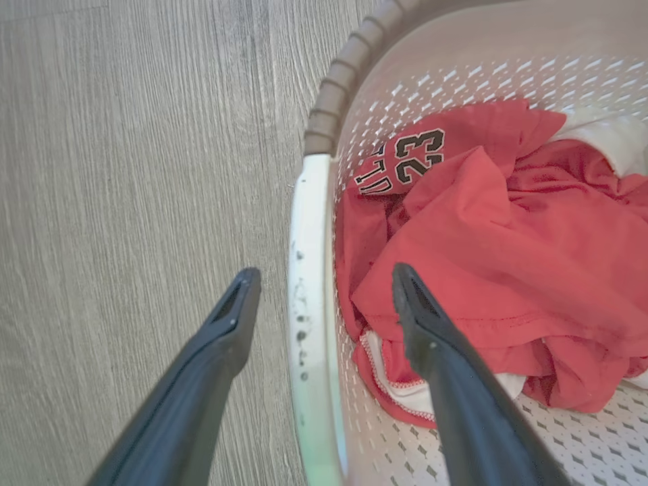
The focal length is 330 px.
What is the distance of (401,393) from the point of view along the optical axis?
208 mm

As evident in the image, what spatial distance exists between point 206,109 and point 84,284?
16.2cm

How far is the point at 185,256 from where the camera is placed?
25.4 centimetres

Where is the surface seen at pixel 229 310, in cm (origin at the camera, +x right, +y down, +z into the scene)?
(-2.4, 1.7, 8.6)

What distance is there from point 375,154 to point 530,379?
185 millimetres

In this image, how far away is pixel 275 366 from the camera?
0.857 ft

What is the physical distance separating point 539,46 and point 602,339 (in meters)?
0.165

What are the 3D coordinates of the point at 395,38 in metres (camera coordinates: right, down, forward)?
(0.025, -0.071, 0.110)

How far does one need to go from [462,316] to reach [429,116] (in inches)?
4.62

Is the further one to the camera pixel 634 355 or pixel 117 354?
pixel 117 354

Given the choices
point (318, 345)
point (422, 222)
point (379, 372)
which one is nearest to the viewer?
point (318, 345)

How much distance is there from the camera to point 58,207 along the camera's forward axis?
0.250 meters

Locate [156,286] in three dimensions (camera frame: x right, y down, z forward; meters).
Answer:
(-0.126, 0.033, 0.254)

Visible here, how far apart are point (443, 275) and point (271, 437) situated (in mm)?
189

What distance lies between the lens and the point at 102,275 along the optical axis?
25.2 centimetres

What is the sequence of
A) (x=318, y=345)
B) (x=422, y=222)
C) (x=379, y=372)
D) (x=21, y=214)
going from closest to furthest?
(x=318, y=345) < (x=422, y=222) < (x=379, y=372) < (x=21, y=214)

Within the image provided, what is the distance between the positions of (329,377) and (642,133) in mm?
265

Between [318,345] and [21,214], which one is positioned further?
[21,214]

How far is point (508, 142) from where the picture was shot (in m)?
0.185

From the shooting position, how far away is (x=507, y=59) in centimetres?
14.8

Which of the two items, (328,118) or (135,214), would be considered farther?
(135,214)

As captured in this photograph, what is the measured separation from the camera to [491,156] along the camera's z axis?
187mm

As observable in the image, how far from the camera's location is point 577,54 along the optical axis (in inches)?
5.92
